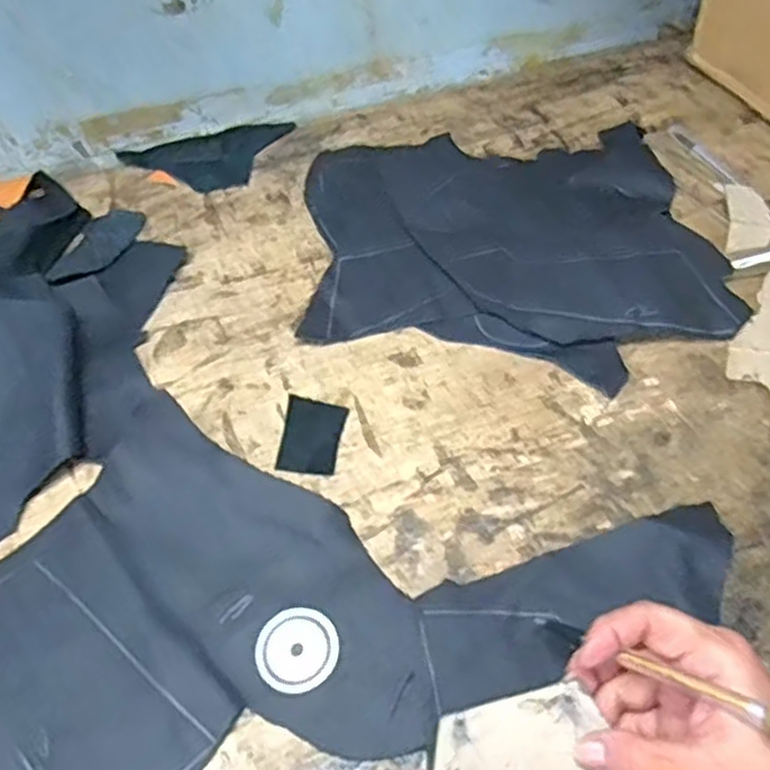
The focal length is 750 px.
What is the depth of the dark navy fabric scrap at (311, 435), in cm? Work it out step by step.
Opposite edges: (320, 401), (304, 474)
Actual size: about 4.6 cm
Size in the image = sqrt((320 - 304)^2 + (474 - 401)^2) = 75 px
Depth = focal length * actual size / size in the image = 750 * 4.6 / 75 = 46.0 cm
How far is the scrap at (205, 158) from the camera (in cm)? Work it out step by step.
Opposite edges: (123, 164), (295, 127)
Actual size: about 14.6 cm
Size in the image = sqrt((295 - 123)^2 + (164 - 127)^2) = 176 px
Depth = focal length * actual size / size in the image = 750 * 14.6 / 176 = 62.2 cm
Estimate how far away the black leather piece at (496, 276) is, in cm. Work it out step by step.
Opposite edges: (297, 333), (748, 304)
Actual size: about 33.4 cm
Size in the image = sqrt((748 - 297)^2 + (333 - 304)^2) = 452 px
Depth = focal length * actual size / size in the image = 750 * 33.4 / 452 = 55.4 cm
